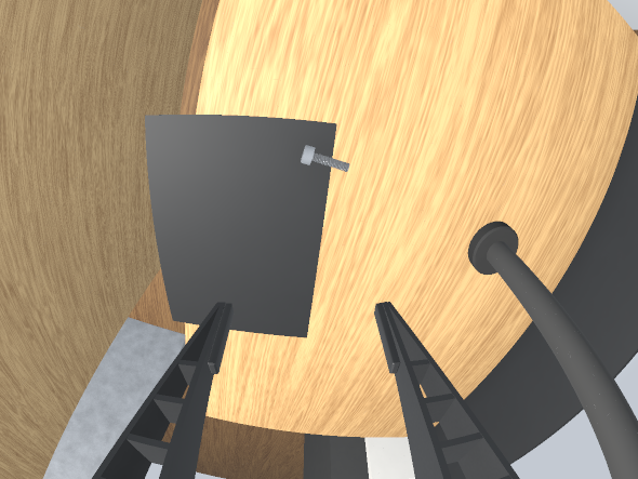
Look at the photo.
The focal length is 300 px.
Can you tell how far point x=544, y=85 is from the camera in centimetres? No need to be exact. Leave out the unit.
31
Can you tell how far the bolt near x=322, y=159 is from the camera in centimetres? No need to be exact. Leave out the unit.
35
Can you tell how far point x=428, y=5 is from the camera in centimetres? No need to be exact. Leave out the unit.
27
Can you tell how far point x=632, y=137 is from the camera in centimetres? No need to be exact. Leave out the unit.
32
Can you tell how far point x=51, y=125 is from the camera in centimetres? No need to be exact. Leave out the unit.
37
